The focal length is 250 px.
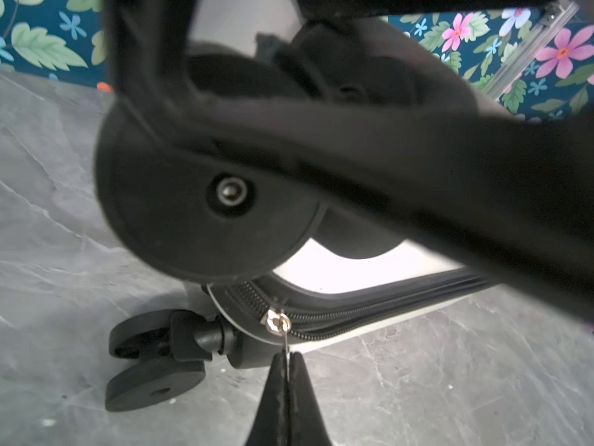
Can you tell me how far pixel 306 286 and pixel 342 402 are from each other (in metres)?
0.164

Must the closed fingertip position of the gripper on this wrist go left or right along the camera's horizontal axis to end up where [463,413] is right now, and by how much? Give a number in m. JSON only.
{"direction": "right", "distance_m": 0.183}

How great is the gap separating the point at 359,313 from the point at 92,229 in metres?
0.253

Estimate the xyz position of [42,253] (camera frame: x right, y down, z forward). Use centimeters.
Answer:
(-21.5, 2.4, 20.6)

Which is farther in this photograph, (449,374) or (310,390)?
(449,374)

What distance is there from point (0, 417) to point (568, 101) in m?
1.031

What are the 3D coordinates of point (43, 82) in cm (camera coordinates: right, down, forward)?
(-34.7, -18.0, 33.5)

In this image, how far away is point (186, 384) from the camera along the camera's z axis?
168mm

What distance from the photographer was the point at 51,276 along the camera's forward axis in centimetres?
19.8

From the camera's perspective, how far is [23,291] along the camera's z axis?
0.185m

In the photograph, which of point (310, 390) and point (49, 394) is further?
point (49, 394)

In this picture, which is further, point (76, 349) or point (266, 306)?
point (76, 349)

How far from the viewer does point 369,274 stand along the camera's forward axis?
133mm

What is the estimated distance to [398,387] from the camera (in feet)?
0.854

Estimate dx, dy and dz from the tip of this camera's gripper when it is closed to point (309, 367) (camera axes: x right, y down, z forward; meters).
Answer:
(0.014, 0.076, 0.141)

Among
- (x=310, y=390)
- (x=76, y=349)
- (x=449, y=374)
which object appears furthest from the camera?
(x=449, y=374)

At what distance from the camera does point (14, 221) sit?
0.698 ft

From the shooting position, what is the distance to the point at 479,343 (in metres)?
0.350

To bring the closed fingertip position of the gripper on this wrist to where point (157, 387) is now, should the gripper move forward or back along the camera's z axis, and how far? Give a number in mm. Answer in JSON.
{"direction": "forward", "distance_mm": 64}

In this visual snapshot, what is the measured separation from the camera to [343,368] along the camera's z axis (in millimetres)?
248

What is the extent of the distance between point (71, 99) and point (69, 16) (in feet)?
0.349

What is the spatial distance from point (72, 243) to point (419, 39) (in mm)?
681

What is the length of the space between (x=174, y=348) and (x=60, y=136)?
0.973 feet

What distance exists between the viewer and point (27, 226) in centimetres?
21.5

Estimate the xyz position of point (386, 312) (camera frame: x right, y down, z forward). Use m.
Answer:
(0.051, 0.048, 0.145)

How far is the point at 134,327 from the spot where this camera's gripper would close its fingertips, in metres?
0.130

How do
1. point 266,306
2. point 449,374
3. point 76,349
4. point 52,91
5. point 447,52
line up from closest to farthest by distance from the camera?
1. point 266,306
2. point 76,349
3. point 449,374
4. point 52,91
5. point 447,52
